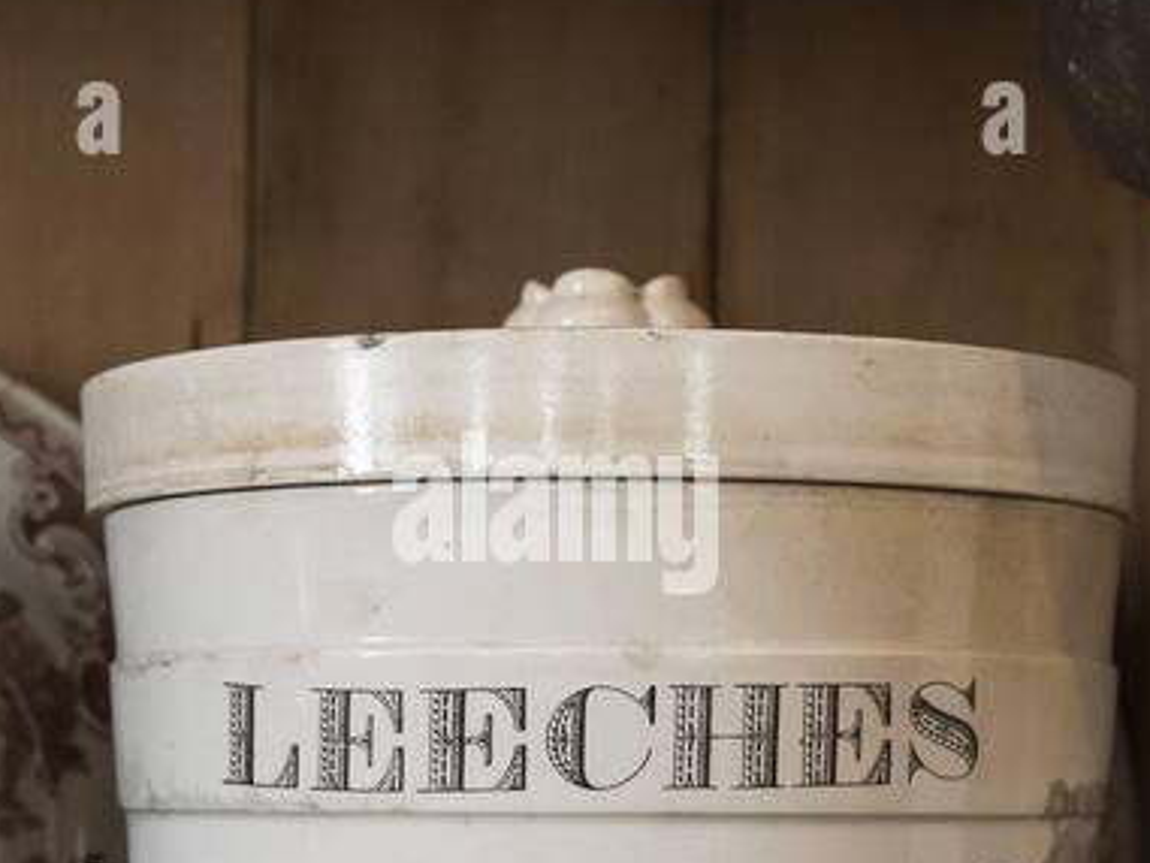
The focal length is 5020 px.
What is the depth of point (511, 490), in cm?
108.9
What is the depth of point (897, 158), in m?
1.39
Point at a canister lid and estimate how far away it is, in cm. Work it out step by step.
Location: (608, 408)
Edge pixels: (79, 399), (1130, 408)
Size in the image = √((1130 - 79)² + (408 - 399)²) = 1051 px
True size ≈ 23.1 cm
Distance = focal length · true size / size in the image = 5020 · 23.1 / 1051 = 110.3 cm
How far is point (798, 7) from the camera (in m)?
1.39
